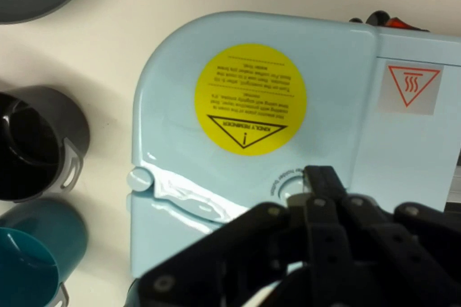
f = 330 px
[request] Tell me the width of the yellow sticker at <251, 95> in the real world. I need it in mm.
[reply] I'd say 65 mm.
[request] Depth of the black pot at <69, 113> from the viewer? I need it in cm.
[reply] Estimated at 36.1 cm.
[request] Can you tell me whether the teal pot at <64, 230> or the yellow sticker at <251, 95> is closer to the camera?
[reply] Pretty sure it's the yellow sticker.
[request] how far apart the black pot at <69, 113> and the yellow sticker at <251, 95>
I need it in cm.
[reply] Estimated: 26.4 cm.
